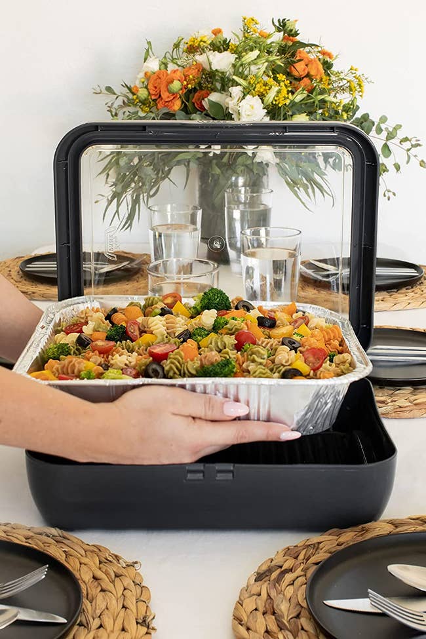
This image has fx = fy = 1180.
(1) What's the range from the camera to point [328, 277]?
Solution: 54.5 inches
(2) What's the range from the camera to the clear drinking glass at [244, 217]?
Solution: 57.4 inches
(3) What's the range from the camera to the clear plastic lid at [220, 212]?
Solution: 57.4 inches
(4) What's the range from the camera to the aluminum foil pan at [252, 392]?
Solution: 44.8 inches
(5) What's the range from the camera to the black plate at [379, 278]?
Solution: 71.9 inches
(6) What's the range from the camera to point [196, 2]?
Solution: 92.5 inches
